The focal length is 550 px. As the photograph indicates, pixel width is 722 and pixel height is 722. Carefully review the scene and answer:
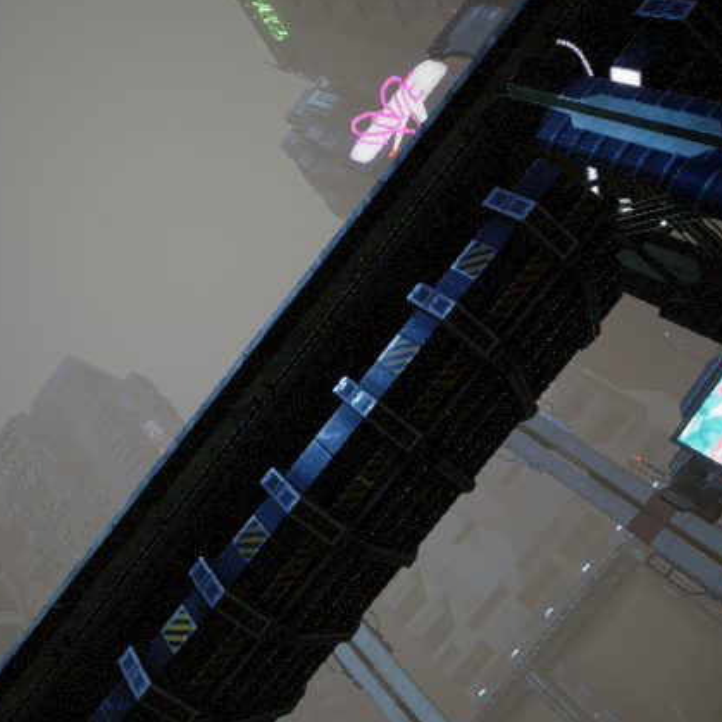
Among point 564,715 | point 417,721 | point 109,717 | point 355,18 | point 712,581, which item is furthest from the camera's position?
point 355,18

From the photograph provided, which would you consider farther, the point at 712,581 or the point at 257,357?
the point at 712,581

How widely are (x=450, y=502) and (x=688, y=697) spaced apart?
282 feet

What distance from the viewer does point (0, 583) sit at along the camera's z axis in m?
54.4

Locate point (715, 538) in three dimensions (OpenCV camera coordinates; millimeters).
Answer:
(14399, 7353, 24057)

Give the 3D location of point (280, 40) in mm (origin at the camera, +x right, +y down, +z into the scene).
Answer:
(-11731, -44747, 78039)

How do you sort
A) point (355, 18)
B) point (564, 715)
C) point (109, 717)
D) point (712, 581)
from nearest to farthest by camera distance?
point (109, 717) → point (712, 581) → point (564, 715) → point (355, 18)

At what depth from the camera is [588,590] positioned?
158 feet

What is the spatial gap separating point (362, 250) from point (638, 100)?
10.6 ft

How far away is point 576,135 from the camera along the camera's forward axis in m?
6.33

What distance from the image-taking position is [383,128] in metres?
58.1

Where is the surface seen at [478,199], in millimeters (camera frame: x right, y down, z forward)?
(1302, -1841, 6562)

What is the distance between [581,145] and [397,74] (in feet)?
222

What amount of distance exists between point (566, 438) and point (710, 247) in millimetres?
21698

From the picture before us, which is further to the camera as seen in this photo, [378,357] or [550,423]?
[550,423]

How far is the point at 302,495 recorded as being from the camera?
19.6 feet

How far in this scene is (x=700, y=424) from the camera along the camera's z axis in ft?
40.5

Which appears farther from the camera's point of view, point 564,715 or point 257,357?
point 564,715

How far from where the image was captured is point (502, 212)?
6.22m

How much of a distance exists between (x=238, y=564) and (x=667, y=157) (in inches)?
240

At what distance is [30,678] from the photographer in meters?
6.49

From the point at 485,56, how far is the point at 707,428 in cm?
954

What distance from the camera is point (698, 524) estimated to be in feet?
80.3
